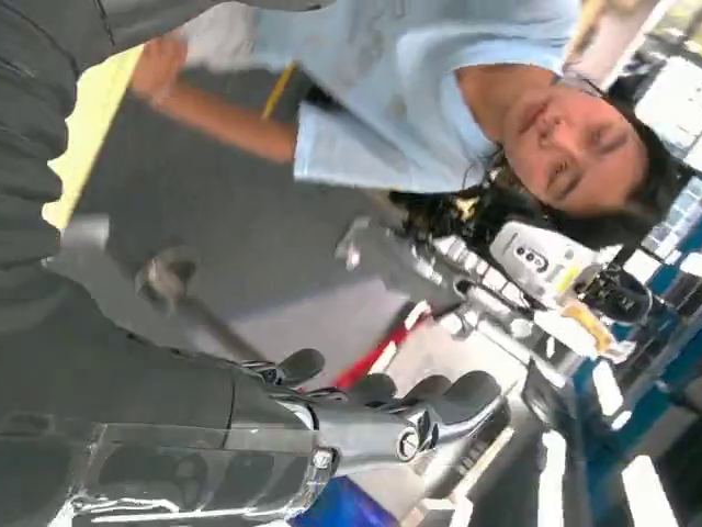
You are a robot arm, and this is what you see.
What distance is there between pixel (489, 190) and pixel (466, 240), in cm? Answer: It comes to 22.9 centimeters.
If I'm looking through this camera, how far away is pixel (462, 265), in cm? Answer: 200.8 centimeters or so.
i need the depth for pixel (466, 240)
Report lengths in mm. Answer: Roughly 1983 millimeters.
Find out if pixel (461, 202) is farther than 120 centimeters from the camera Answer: yes
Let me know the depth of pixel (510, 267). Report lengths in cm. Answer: 178.8 centimeters from the camera.
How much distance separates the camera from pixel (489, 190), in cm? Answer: Somewhere near 191.2 centimeters.
